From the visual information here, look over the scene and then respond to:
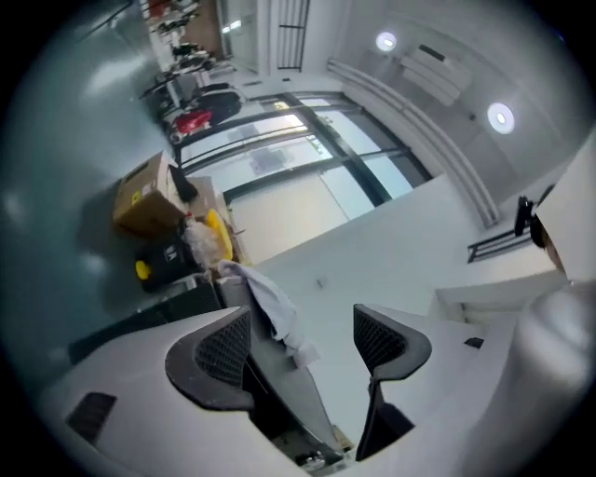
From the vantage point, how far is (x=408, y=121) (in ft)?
7.64

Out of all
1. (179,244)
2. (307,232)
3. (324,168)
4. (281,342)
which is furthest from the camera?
(324,168)

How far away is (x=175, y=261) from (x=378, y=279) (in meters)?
1.53

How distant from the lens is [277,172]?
5.554 ft

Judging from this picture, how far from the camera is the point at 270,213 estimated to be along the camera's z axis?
157.6 centimetres

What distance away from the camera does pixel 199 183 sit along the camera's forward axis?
101.4 centimetres

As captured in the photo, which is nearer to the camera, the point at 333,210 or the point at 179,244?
the point at 179,244

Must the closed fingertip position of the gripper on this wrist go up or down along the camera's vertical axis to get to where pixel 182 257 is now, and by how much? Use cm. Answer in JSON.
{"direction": "down", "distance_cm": 6.5}

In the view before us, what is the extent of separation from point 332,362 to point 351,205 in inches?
67.47

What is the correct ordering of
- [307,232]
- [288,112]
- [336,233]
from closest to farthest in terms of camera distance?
1. [336,233]
2. [307,232]
3. [288,112]

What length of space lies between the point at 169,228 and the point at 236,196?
93.1cm

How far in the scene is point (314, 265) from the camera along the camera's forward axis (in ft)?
3.74

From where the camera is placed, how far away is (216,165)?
5.490 feet

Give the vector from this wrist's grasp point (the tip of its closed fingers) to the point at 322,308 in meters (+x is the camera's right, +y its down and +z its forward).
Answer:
(0.162, 0.526, 0.937)

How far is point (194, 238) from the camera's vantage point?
68.1 cm

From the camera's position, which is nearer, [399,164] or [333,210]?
[333,210]

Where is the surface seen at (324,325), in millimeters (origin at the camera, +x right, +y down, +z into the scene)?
(184, 712, 1008)

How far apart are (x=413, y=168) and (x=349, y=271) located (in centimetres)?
289.8

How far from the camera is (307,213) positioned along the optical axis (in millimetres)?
1632

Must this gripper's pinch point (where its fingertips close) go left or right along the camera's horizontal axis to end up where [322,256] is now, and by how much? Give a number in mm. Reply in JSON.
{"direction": "right", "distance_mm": 171}

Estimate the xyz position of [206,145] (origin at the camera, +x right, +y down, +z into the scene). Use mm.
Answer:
(-1521, -1449, 1787)

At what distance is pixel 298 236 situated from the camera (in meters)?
1.53

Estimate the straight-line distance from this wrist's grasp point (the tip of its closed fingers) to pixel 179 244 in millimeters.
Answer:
873

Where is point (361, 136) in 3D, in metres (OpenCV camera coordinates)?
(1.214, -2.006, 2.373)

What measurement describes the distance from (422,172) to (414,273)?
2.61 m

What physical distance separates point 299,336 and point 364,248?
1037 millimetres

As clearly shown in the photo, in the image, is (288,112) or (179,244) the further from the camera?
(288,112)
